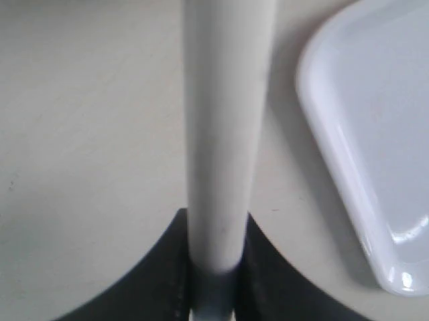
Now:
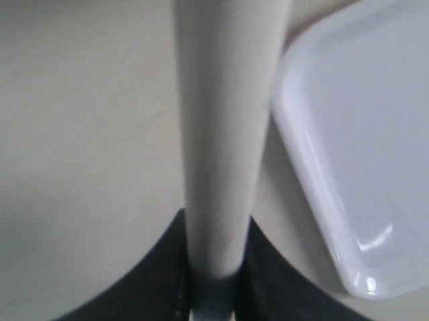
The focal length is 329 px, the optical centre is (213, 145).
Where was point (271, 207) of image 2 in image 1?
[301, 200]
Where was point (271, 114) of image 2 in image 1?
[300, 106]
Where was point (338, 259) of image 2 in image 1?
[371, 253]
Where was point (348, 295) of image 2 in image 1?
[382, 291]
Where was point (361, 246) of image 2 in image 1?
[395, 239]
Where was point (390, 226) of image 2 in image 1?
[425, 218]
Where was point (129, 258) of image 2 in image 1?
hidden
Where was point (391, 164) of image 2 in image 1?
[425, 155]
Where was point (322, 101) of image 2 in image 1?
[352, 92]
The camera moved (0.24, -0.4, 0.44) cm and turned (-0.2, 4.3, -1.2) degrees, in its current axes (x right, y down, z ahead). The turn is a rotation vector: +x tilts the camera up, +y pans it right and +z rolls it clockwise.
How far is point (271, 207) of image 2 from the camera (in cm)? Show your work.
In image 1: (301, 200)
Lens distortion: small
Corrected for the turn = (301, 200) rotated by (0.2, -4.3, 1.2) degrees = (274, 199)
Shift in y = 199 - 207 = -8 px, too small to triangulate
Depth by eye ~ 19.9 cm
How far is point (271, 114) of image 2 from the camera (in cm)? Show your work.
In image 1: (300, 106)
Lens distortion: small
Corrected for the turn = (300, 106) rotated by (0.2, -4.3, 1.2) degrees = (275, 107)
Shift in y = 107 - 114 = -7 px, too small to triangulate
Depth by eye ~ 16.8 cm
